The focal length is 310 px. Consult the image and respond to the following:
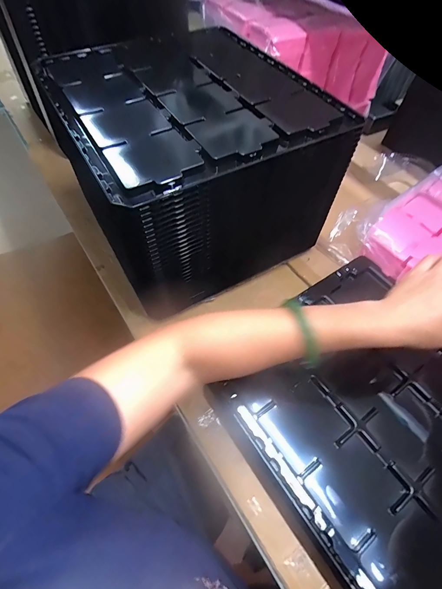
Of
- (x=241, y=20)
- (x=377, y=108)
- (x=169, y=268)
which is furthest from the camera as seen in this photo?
(x=377, y=108)

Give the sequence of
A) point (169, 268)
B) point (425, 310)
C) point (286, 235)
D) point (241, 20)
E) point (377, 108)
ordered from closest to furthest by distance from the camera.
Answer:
point (425, 310) → point (169, 268) → point (286, 235) → point (241, 20) → point (377, 108)

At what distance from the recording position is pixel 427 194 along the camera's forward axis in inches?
23.70

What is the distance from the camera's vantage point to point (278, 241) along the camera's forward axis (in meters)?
0.504

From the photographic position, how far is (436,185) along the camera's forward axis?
617mm

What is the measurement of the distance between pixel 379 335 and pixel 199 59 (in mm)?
480

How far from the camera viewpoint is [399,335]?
1.038ft

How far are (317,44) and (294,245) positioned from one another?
0.424 metres

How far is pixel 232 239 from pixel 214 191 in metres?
0.098

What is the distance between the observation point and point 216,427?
17.07 inches

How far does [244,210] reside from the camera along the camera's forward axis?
41.2cm

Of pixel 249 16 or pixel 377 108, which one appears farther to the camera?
pixel 377 108

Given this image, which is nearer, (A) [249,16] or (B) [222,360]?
(B) [222,360]

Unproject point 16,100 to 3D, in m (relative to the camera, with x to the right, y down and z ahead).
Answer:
(-0.554, -0.527, 0.845)

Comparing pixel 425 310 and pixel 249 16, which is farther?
pixel 249 16

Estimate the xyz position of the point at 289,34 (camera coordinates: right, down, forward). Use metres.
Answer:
(0.117, -0.448, 0.535)

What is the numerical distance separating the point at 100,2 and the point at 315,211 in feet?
1.591

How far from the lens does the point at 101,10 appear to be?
0.512 metres

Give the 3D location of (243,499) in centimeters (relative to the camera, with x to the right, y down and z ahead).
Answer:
(2.8, 25.4, 38.5)

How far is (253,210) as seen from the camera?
1.381 feet

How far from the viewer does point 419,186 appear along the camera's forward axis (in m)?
0.574

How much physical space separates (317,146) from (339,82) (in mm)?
381

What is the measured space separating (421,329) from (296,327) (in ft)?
0.412
